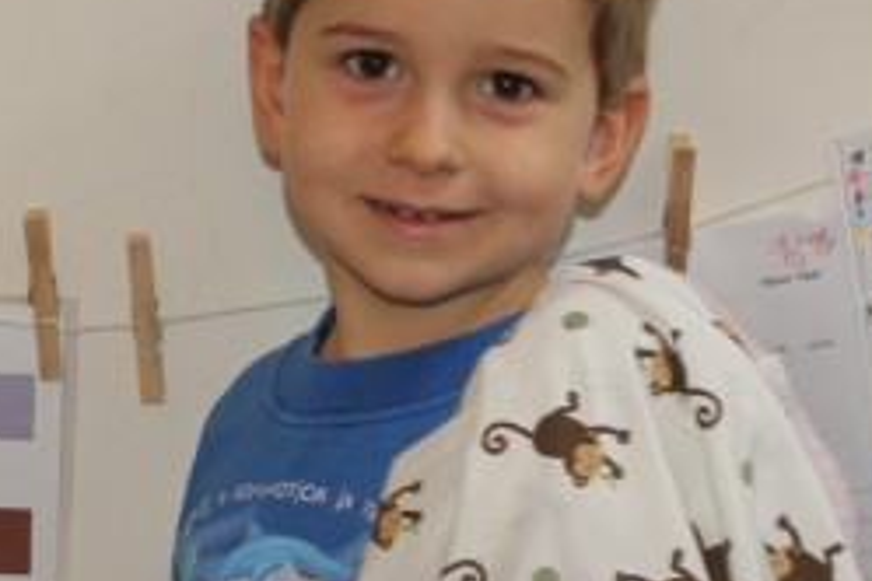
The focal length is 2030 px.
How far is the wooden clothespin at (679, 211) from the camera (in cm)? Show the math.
Edge pixels: (682, 134), (674, 270)
Physical span ≈ 8.2 cm
Span in the image = √((682 − 674)² + (270 − 134)²) = 136 px
Distance = focal length × physical span ÷ span in the image = 2030 × 8.2 ÷ 136 = 122.4 cm
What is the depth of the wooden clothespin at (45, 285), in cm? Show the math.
Edge pixels: (32, 209), (55, 381)
Physical span ≈ 10.4 cm
Span in the image = √((55 − 32)² + (381 − 209)²) = 174 px
Distance = focal length × physical span ÷ span in the image = 2030 × 10.4 ÷ 174 = 121.3 cm
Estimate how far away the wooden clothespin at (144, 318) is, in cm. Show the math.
Edge pixels: (139, 232), (153, 405)
Physical span ≈ 10.5 cm
Span in the image = √((153 − 139)² + (405 − 232)²) = 174 px
Distance = focal length × physical span ÷ span in the image = 2030 × 10.5 ÷ 174 = 122.5 cm
